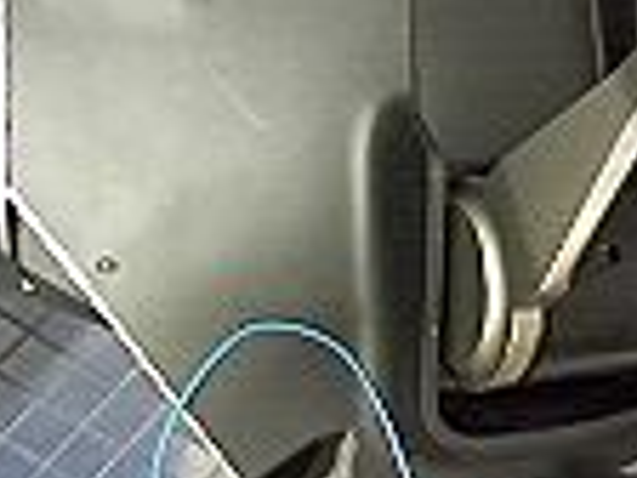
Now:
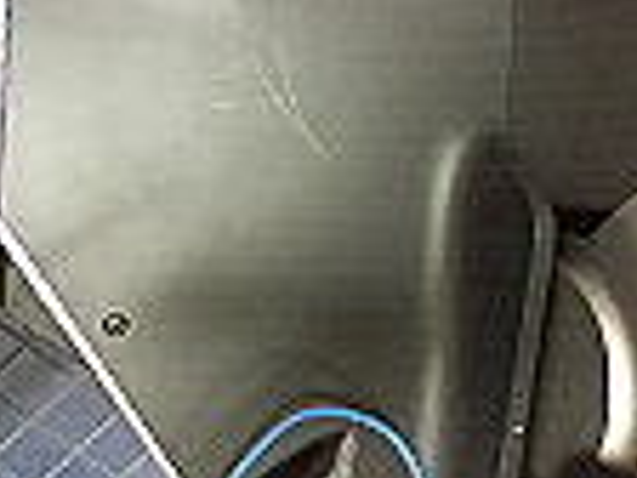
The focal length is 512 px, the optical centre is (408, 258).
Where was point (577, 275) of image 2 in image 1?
[468, 207]
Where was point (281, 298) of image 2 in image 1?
[238, 241]
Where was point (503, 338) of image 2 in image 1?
[416, 258]
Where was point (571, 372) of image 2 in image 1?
[466, 276]
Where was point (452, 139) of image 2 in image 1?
[366, 106]
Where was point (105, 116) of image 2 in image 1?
[86, 104]
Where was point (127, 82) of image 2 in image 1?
[102, 76]
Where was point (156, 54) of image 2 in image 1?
[122, 53]
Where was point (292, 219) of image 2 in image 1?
[241, 177]
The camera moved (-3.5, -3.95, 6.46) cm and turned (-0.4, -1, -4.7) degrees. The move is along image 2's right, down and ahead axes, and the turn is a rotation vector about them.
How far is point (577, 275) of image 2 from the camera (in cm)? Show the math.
Match in image 1: (468, 207)
Lens distortion: small
With the camera's turn undone = (468, 207) rotated by (0.4, 1, 4.7) degrees = (481, 209)
Parallax in x = 481 - 577 = -96 px
Pixels from centre = 481 - 408 = 73 px
Depth = (focal length * move right - pixels from centre * move ahead) / parallax = (512 * (-3.5) - 73 * 6.46) / (-96) = (-1792 - 471.58) / (-96) = -2263.58 / (-96) = 23.6 cm
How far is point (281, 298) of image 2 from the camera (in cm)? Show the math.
Match in image 1: (238, 241)
Lens distortion: small
With the camera's turn undone = (238, 241) rotated by (0.4, 1, 4.7) degrees = (250, 224)
Parallax in y = 224 - 298 = -74 px
Pixels from centre = 224 - 258 = -34 px
Depth = (focal length * move down - pixels from centre * move ahead) / parallax = (512 * (-3.95) - (-34) * 6.46) / (-74) = (-2022.4 - (-219.64)) / (-74) = -1802.76 / (-74) = 24.4 cm
